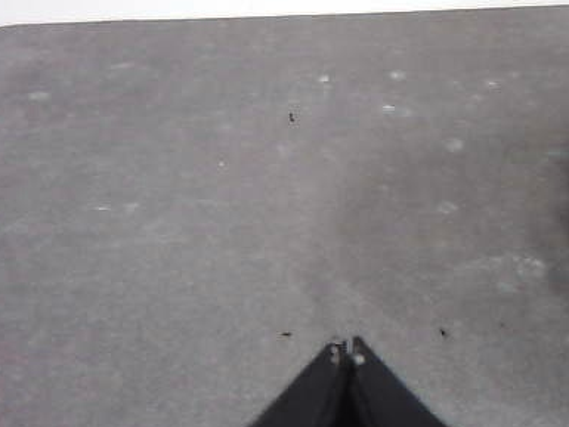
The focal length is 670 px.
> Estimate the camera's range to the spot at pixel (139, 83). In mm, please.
598 mm
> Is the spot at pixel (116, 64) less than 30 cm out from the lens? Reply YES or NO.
NO
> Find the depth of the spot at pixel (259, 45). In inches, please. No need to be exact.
27 in
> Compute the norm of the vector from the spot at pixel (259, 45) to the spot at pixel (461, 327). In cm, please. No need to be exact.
45 cm
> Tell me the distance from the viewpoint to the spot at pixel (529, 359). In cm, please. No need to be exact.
29 cm
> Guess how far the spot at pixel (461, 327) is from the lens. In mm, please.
307 mm
